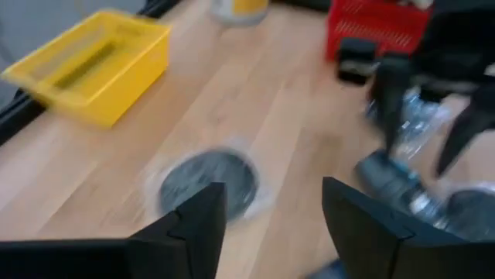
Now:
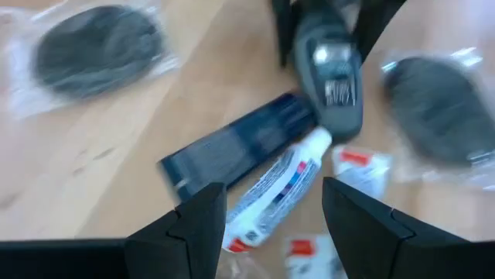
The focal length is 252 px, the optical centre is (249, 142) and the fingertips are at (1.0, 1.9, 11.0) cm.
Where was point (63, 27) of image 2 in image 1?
[178, 170]
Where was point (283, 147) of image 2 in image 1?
out of view
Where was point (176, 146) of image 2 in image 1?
out of view
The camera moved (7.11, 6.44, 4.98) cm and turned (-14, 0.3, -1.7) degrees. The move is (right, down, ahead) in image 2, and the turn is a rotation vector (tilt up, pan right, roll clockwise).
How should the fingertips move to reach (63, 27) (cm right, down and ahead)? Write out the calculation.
Same point in image 1: (178, 170)
Lens distortion: small
Without the rotation = (178, 170) rotated by (14, -0.3, 1.7) degrees = (176, 106)
Parallax in x = 176 - 63 = 113 px
Pixels from centre = 176 - 249 = -73 px
Depth = (focal length * move right - pixels from centre * move ahead) / parallax = (252 * 7.11 - (-73) * 4.98) / 113 = (1791.72 - (-363.54)) / 113 = 2155.26 / 113 = 19.1 cm
Right of the camera: about -14.4 cm
Down from the camera: about -8.8 cm
From the fingertips = (right, down, depth) - fingertips = (-14.4, -8.8, 19.1) - (1.0, 1.9, 11.0) = (-15.4, -10.7, 8.1) cm
Would the fingertips close on that exact spot? no
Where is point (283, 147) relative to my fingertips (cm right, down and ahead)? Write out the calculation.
Same point in image 1: out of view, so can't triangulate
Estimated depth: about 16.5 cm
Right of the camera = (x - centre x) * depth / focal length = (283 - 249) * 16.5 / 252 = 2.2 cm
Down from the camera = (y - centre y) * depth / focal length = (147 - 142) * 16.5 / 252 = 0.3 cm
From the fingertips = (right, down, depth) - fingertips = (2.2, 0.3, 16.5) - (1.0, 1.9, 11.0) = (1.2, -1.6, 5.5) cm
Would the fingertips close on that exact spot? no
